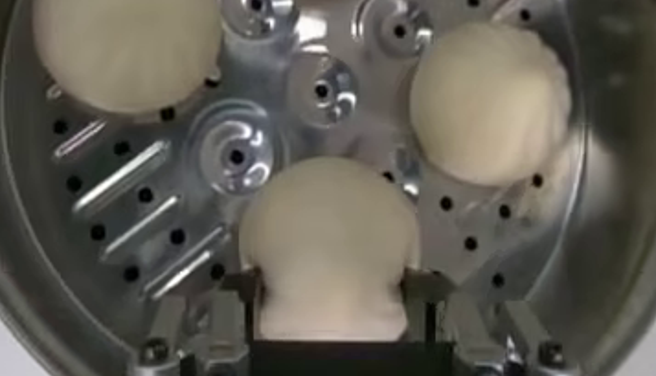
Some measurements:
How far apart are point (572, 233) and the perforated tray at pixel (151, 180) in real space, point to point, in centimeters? Close to 19.7 centimeters.
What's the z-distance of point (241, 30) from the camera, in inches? It's about 10.8 inches away.
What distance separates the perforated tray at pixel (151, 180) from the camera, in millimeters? 261 millimeters or so.
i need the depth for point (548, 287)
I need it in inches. The depth is 11.6 inches.
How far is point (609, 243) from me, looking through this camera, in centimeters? I'd estimate 27.1 centimeters.
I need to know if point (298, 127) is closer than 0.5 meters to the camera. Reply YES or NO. YES
